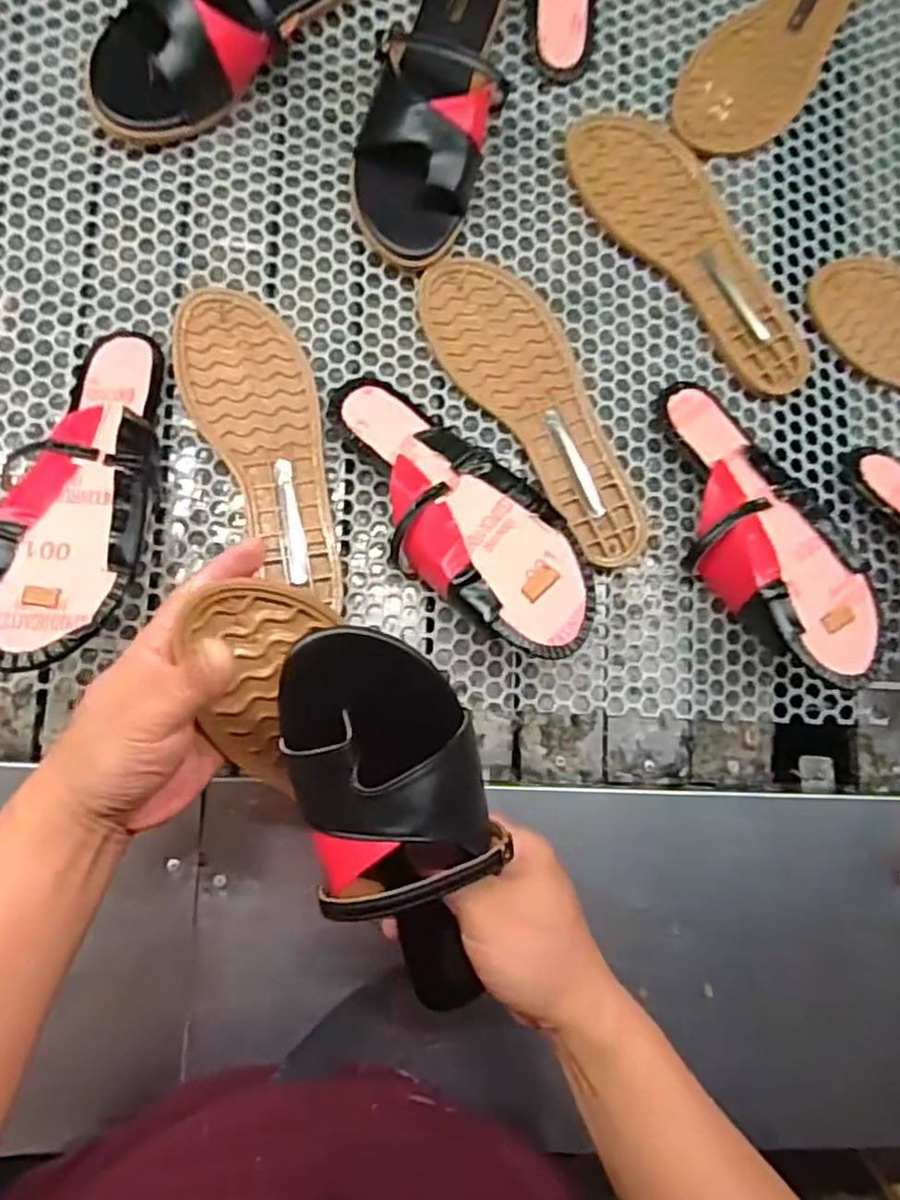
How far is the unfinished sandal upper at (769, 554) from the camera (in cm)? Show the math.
Endpoints: (660, 415), (881, 638)
Real size ≈ 22.7 cm
Apparent size = √((881 - 660)² + (638 - 415)²) = 314 px
Focal length ≈ 700 px
Depth = focal length × real size / apparent size = 700 × 22.7 / 314 = 50.6 cm
